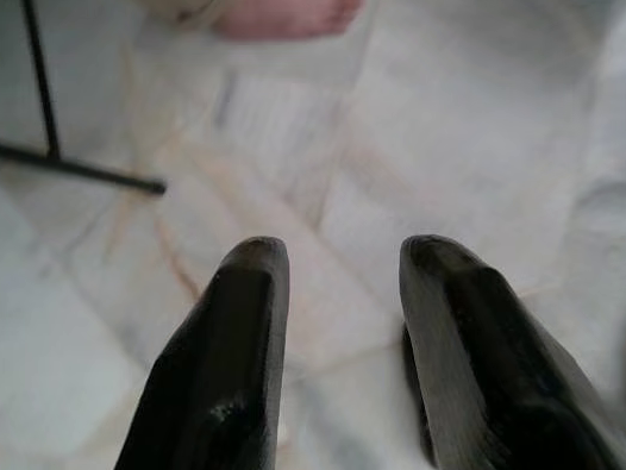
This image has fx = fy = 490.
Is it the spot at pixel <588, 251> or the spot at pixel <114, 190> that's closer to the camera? The closer one is the spot at pixel <588, 251>.
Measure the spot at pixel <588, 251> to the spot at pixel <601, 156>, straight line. Looks like 13.3 centimetres.
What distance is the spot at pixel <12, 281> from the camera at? About 82.0 centimetres.
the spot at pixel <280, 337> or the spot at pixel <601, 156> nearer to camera Going with the spot at pixel <280, 337>.
